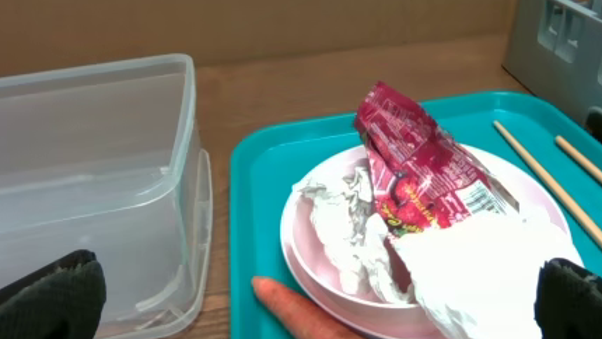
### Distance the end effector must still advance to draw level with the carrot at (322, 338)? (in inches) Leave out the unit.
3.5

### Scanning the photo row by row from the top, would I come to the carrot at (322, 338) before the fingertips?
no

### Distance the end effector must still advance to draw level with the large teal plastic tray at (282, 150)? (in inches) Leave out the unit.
11.6

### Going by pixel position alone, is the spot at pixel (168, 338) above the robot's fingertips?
no

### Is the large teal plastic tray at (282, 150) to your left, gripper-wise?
yes

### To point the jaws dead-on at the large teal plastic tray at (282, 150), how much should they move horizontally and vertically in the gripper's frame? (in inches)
left 1.5, then down 5.7

